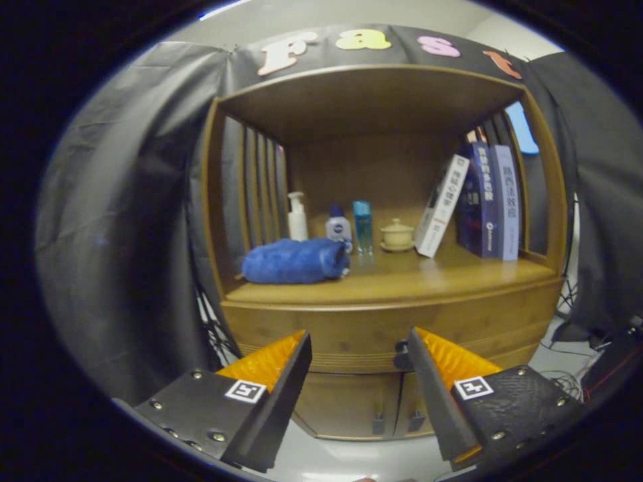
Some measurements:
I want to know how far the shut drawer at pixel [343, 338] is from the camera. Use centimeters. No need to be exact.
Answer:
26
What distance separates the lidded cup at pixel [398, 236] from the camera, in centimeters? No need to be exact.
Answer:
47
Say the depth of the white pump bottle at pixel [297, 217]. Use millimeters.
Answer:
528
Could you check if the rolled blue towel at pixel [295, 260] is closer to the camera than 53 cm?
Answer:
Yep.
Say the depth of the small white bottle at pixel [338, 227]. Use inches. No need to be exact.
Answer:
21
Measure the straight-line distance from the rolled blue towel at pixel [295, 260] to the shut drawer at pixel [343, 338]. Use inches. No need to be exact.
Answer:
6
